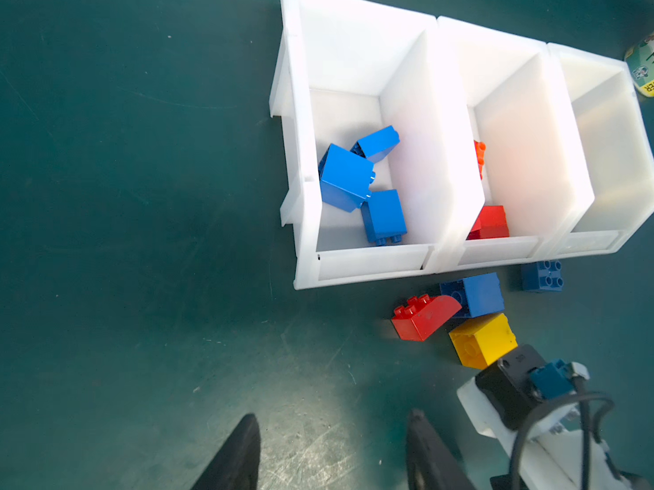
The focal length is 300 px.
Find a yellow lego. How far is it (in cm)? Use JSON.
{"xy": [482, 338], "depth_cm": 24.9}
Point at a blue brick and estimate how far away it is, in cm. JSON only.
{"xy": [346, 172], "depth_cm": 23.0}
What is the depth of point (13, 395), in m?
0.17
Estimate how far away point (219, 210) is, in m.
0.23
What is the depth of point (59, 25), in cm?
21.2
